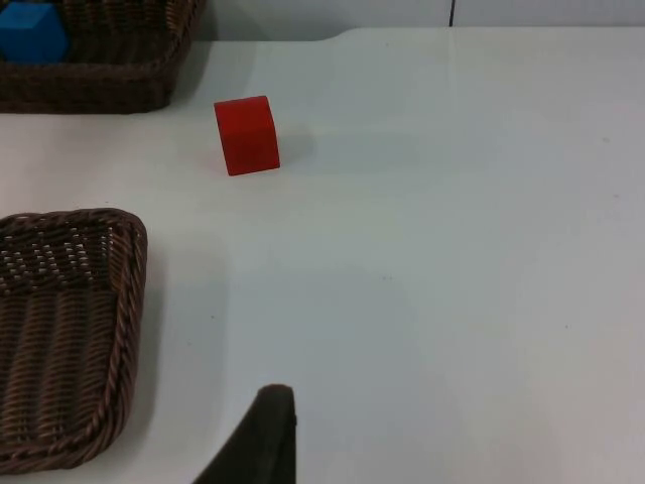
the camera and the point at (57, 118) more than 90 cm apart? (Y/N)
N
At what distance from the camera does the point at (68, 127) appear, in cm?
62.3 cm
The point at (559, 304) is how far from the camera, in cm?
46.0 cm
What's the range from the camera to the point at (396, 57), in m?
0.680 m
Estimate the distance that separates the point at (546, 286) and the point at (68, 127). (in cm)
47.8 cm
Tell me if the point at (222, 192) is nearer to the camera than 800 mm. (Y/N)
Y
